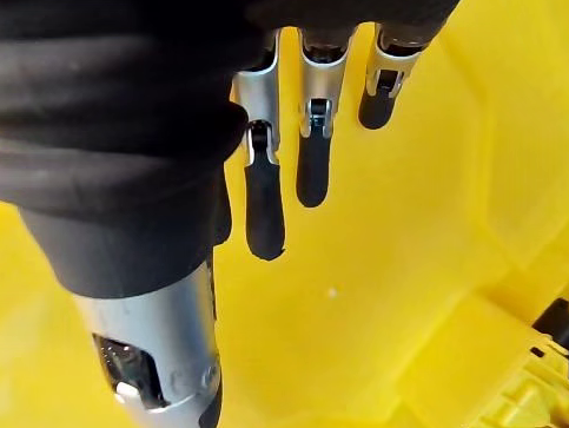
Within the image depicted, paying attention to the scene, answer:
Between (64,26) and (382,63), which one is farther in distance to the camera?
(382,63)

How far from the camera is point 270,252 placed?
0.481 feet

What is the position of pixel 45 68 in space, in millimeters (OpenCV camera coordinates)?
(-29, -18, 41)

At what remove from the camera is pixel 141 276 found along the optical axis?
2.34 inches

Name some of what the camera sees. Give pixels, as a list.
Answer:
- yellow underside [508, 140]

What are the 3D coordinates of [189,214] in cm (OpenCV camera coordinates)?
(-1.6, 0.0, 5.9)

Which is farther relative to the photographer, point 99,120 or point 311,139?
point 311,139

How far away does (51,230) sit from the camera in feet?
0.178

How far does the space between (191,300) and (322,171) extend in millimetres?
97

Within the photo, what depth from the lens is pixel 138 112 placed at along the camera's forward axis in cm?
4.6

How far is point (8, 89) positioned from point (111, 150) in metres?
0.014

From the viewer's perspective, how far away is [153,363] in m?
0.067

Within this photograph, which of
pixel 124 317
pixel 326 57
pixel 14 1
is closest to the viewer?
pixel 14 1

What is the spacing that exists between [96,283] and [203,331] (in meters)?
0.023

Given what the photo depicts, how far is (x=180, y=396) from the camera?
0.072m

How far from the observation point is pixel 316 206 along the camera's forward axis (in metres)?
0.158

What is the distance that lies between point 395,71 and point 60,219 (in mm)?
112

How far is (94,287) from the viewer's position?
0.194 feet
